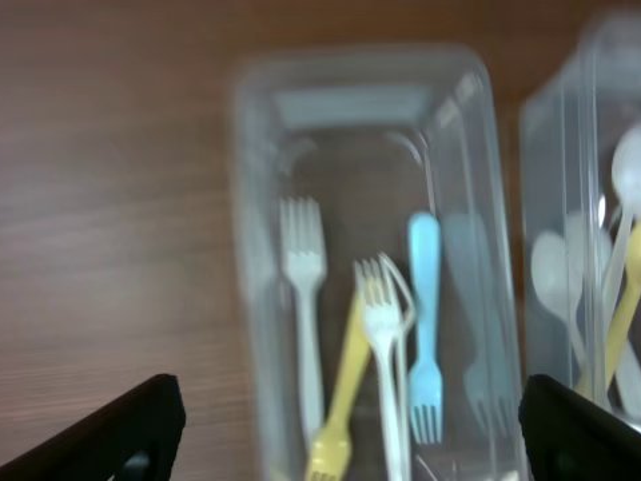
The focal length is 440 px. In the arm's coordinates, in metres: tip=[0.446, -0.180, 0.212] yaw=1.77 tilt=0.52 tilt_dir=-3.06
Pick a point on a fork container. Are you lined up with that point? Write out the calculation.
Fork container: pixel (369, 138)
Going straight down, the gripper lands at: (333, 306)
Offset right in the picture ≈ 0.024 m
Offset up in the picture ≈ 0.125 m
Picture right, in the arm's axes = (cos(yaw), sin(yaw)) = (cos(1.77), sin(1.77)) = (-0.198, 0.980)
Picture up, in the arm's axes = (-sin(yaw), cos(yaw)) = (-0.980, -0.198)
Move = offset right * picture right + offset up * picture up = 0.024 * (-0.198, 0.980) + 0.125 * (-0.980, -0.198) = (-0.127, -0.001) m
New position = tip + move = (0.446, -0.180) + (-0.127, -0.001) = (0.319, -0.181) m
Distance to move = sqrt((-0.127)^2 + (-0.001)^2) = 0.127 m
Lined up (within 0.02 m)? 0.127 >= 0.02, so no
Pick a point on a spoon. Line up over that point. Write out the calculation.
Spoon: pixel (558, 279)
Going straight down, the gripper lands at: (333, 306)
Offset right in the picture ≈ 0.162 m
Offset up in the picture ≈ 0.021 m
Picture right, in the arm's axes = (cos(yaw), sin(yaw)) = (cos(1.77), sin(1.77)) = (-0.198, 0.980)
Picture up, in the arm's axes = (-sin(yaw), cos(yaw)) = (-0.980, -0.198)
Move = offset right * picture right + offset up * picture up = 0.162 * (-0.198, 0.980) + 0.021 * (-0.980, -0.198) = (-0.053, 0.155) m
New position = tip + move = (0.446, -0.180) + (-0.053, 0.155) = (0.393, -0.025) m
Distance to move = sqrt((-0.053)^2 + 0.155^2) = 0.164 m
Lined up to begin with (within 0.02 m)? 0.164 >= 0.02, so no
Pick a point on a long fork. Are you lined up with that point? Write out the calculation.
Long fork: pixel (303, 245)
Going straight down, the gripper lands at: (333, 306)
Offset right in the picture ≈ -0.022 m
Offset up in the picture ≈ 0.044 m
Picture right, in the arm's axes = (cos(yaw), sin(yaw)) = (cos(1.77), sin(1.77)) = (-0.198, 0.980)
Picture up, in the arm's axes = (-sin(yaw), cos(yaw)) = (-0.980, -0.198)
Move = offset right * picture right + offset up * picture up = -0.022 * (-0.198, 0.980) + 0.044 * (-0.980, -0.198) = (-0.039, -0.030) m
New position = tip + move = (0.446, -0.180) + (-0.039, -0.030) = (0.407, -0.210) m
Distance to move = sqrt((-0.039)^2 + (-0.030)^2) = 0.049 m
Lined up (within 0.02 m)? 0.049 >= 0.02, so no
